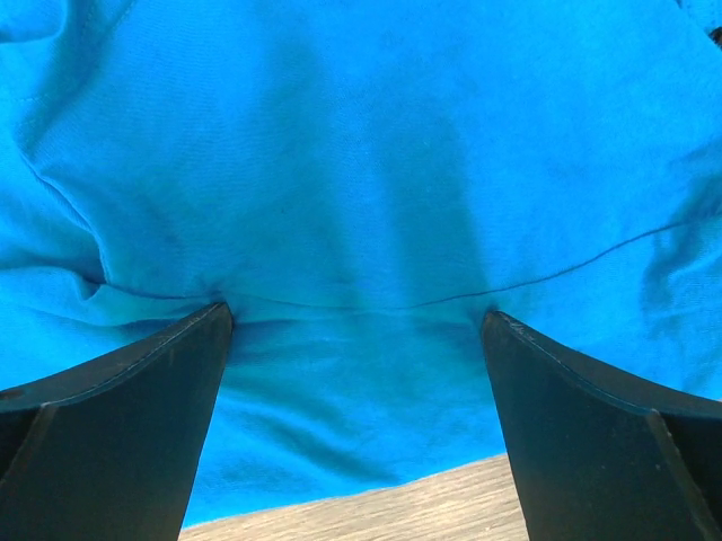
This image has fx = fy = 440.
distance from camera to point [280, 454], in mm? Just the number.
163
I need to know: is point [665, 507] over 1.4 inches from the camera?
Yep
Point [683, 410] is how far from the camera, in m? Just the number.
0.065
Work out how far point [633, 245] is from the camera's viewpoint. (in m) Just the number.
0.146
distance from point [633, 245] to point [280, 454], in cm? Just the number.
14.4
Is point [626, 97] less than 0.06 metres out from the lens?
Nope
